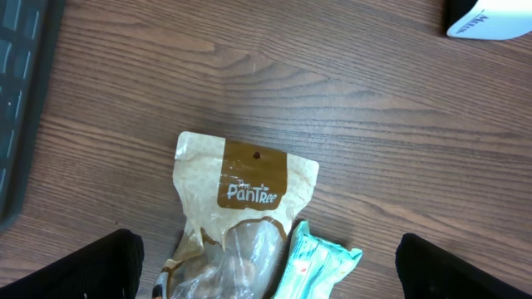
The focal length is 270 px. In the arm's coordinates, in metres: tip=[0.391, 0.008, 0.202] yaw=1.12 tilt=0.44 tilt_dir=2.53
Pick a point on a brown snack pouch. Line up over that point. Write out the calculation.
Brown snack pouch: at (244, 183)
Where the gripper would land: (253, 182)
Gap right in the picture ≈ -0.008 m
Gap up in the picture ≈ 0.000 m
Picture right, in the arm's axes = (cos(yaw), sin(yaw)) = (cos(1.12), sin(1.12)) = (0.436, 0.900)
Picture up, in the arm's axes = (-sin(yaw), cos(yaw)) = (-0.900, 0.436)
Move = gap right × picture right + gap up × picture up = -0.008 × (0.436, 0.900) + 0.000 × (-0.900, 0.436) = (-0.003, -0.007) m
Target = tip + move = (0.391, 0.008) + (-0.003, -0.007) = (0.388, 0.001) m
Length of the move = √((-0.003)² + (-0.007)²) = 0.008 m
Lined up to begin with (within 0.02 m)? 0.008 < 0.02, so yes
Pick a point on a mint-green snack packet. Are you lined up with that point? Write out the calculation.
Mint-green snack packet: at (322, 262)
Where the gripper would land: (253, 182)
Gap right in the picture ≈ 0.071 m
Gap up in the picture ≈ -0.083 m
Picture right, in the arm's axes = (cos(yaw), sin(yaw)) = (cos(1.12), sin(1.12)) = (0.436, 0.900)
Picture up, in the arm's axes = (-sin(yaw), cos(yaw)) = (-0.900, 0.436)
Move = gap right × picture right + gap up × picture up = 0.071 × (0.436, 0.900) + (-0.083) × (-0.900, 0.436) = (0.106, 0.028) m
Target = tip + move = (0.391, 0.008) + (0.106, 0.028) = (0.497, 0.036) m
Length of the move = √(0.106² + 0.028²) = 0.110 m
Lined up (within 0.02 m)? 0.110 ≥ 0.02, so no
